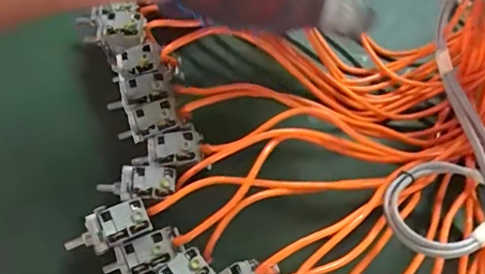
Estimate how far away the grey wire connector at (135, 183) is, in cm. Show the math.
Endpoints: (96, 185), (175, 184)
Physical span ≈ 5.6 cm
Apparent span = √((175 − 96)² + (185 − 184)²) = 79 px
Focal length ≈ 480 px
Depth = focal length × physical span ÷ apparent span = 480 × 5.6 ÷ 79 = 34.0 cm
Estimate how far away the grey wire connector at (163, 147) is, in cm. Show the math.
Endpoints: (132, 163), (203, 137)
Physical span ≈ 5.5 cm
Apparent span = √((203 − 132)² + (163 − 137)²) = 76 px
Depth = focal length × physical span ÷ apparent span = 480 × 5.5 ÷ 76 = 34.7 cm
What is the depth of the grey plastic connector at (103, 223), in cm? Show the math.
Endpoints: (64, 248), (146, 209)
Physical span ≈ 5.9 cm
Apparent span = √((146 − 64)² + (248 − 209)²) = 91 px
Depth = focal length × physical span ÷ apparent span = 480 × 5.9 ÷ 91 = 31.1 cm
